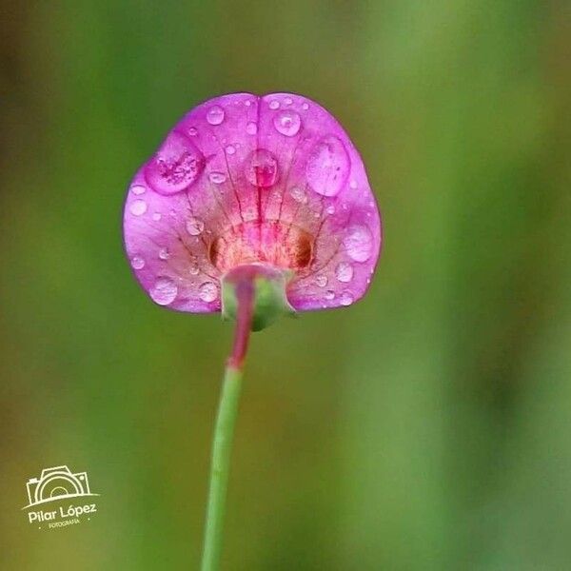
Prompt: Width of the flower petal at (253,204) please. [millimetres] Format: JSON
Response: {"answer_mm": 16}

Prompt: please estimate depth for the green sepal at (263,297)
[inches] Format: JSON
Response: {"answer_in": 3.3}

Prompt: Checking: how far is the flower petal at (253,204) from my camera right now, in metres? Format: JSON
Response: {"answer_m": 0.086}

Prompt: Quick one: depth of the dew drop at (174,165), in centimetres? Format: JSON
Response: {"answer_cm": 8.6}

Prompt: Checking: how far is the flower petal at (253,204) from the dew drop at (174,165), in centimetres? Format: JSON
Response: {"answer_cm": 0.6}

